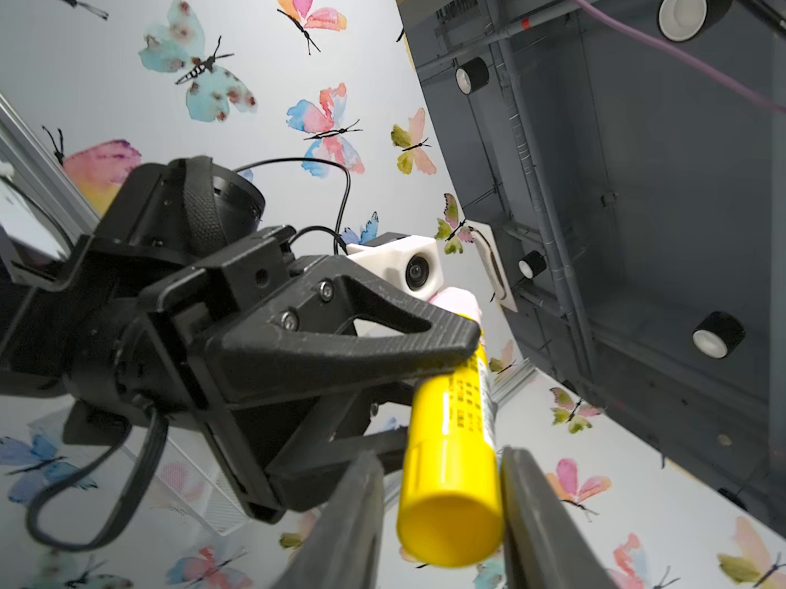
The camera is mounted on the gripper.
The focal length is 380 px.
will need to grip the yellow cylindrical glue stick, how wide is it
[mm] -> 22 mm
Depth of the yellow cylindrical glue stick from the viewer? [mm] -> 79 mm
